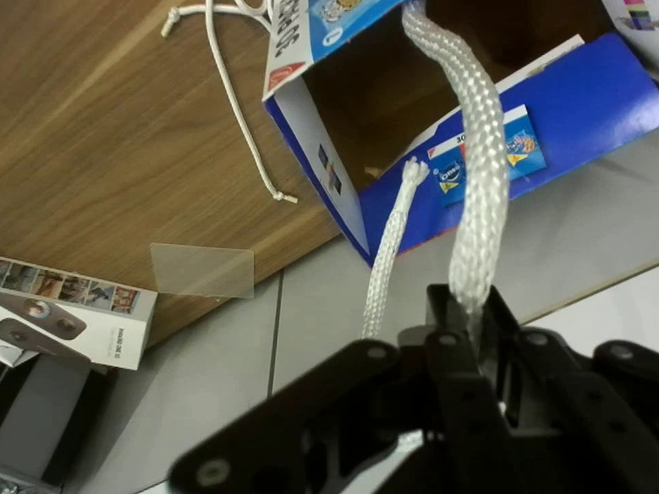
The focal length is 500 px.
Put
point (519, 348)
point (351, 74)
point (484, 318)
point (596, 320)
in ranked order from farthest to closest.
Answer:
1. point (351, 74)
2. point (596, 320)
3. point (484, 318)
4. point (519, 348)

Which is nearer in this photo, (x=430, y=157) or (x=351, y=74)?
(x=430, y=157)

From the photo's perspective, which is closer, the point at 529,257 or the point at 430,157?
the point at 430,157

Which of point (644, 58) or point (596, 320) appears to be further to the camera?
point (596, 320)

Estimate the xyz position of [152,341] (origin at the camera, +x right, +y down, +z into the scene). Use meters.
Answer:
(-0.278, 0.150, 0.825)

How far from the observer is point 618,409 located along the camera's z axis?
3.51 inches

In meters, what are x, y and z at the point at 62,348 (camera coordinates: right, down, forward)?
(-0.370, 0.142, 0.738)

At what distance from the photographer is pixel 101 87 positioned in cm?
55.5

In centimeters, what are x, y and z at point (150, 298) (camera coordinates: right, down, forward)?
(-25.2, 7.4, 73.9)

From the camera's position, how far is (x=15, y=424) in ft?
2.301

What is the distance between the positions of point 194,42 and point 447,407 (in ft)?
1.694

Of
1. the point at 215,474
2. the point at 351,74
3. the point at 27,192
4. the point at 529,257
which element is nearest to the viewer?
the point at 215,474

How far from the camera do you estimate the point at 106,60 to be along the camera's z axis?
53.7 centimetres

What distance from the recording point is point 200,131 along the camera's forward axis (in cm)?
58.7

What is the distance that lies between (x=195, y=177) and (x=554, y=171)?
42.9cm

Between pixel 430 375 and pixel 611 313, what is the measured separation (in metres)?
0.360

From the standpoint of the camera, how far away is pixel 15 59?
0.539m

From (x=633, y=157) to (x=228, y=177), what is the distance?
452mm

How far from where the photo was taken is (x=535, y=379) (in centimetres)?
10.6

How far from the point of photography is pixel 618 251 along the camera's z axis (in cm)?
42.8

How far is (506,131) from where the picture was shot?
14.41 inches

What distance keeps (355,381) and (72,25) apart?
1.770ft

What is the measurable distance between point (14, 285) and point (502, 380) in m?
0.712
